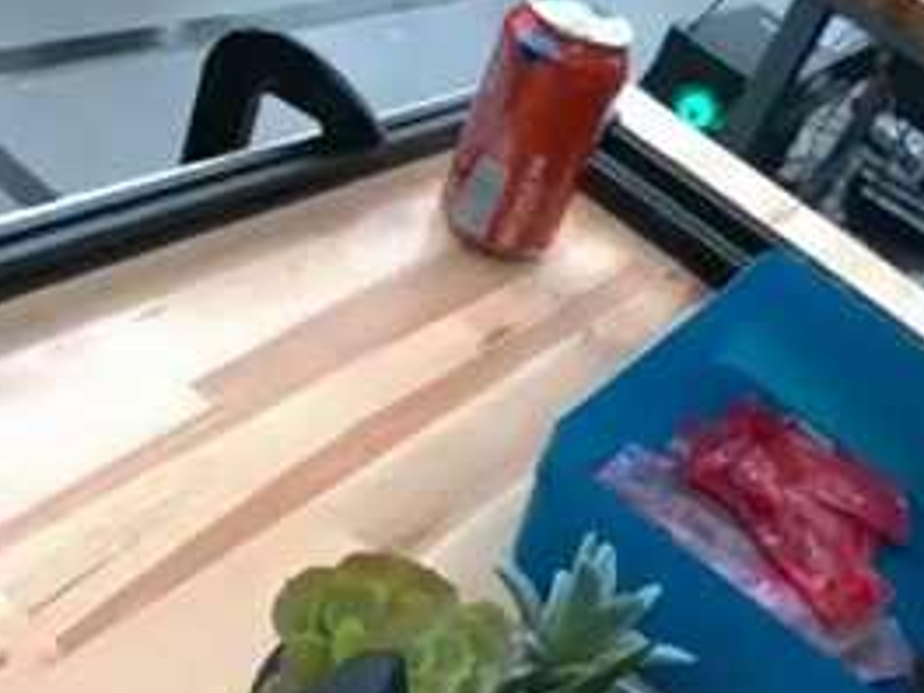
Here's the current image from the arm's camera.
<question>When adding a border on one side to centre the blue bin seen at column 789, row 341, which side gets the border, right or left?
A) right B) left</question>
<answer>A</answer>
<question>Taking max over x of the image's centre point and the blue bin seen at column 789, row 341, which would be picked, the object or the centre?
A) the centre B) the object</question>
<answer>B</answer>
